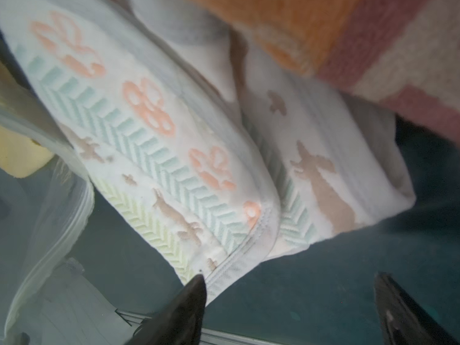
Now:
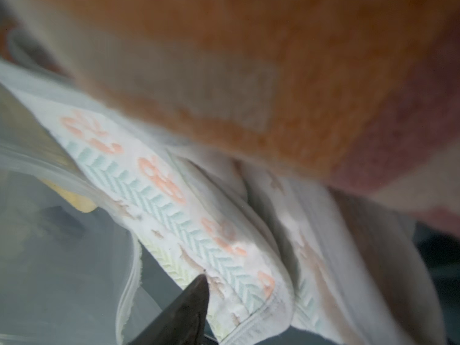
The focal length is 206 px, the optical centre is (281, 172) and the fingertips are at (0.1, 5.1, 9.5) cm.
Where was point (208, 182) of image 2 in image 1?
[209, 99]
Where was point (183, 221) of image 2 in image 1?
[166, 160]
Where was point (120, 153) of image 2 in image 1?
[100, 75]
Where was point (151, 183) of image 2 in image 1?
[134, 114]
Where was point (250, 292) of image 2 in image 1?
[231, 231]
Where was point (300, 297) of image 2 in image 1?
[289, 217]
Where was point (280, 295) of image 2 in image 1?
[266, 221]
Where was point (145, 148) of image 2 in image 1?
[137, 67]
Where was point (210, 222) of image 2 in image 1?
[200, 153]
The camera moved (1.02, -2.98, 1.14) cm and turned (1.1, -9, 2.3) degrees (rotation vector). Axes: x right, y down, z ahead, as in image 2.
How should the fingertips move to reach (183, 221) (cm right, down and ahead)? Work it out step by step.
In image 1: (166, 160)
Lens distortion: small
Without the rotation = (166, 160) rotated by (-1.1, 9, -2.3) degrees = (205, 168)
Disparity in y = 168 - 221 = -53 px
Pixels from centre = 168 - 172 = -4 px
Depth = (focal length * move down - pixels from centre * move ahead) / disparity = (206 * (-2.98) - (-4) * 1.14) / (-53) = (-613.88 - (-4.56)) / (-53) = -609.32 / (-53) = 11.5 cm
Right of the camera = (x - centre x) * depth / focal length = (183 - 281) * 11.5 / 206 = -5.5 cm
Down from the camera = (y - centre y) * depth / focal length = (221 - 172) * 11.5 / 206 = 2.7 cm
Offset = (right, down, depth) - fingertips = (-5.5, 2.7, 11.5) - (0.1, 5.1, 9.5) = (-5.6, -2.4, 2.0) cm
Between the fingers? no
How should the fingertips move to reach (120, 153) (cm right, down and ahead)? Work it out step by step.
In image 1: (100, 75)
Lens distortion: small, but non-square pixels can throw off triangulation
Depth by eye ~ 10.0 cm
Right of the camera = (x - centre x) * depth / focal length = (120 - 281) * 10.0 / 206 = -7.8 cm
Down from the camera = (y - centre y) * depth / focal length = (153 - 172) * 10.0 / 206 = -0.9 cm
Offset = (right, down, depth) - fingertips = (-7.8, -0.9, 10.0) - (0.1, 5.1, 9.5) = (-7.9, -6.0, 0.5) cm
Between the fingers? no
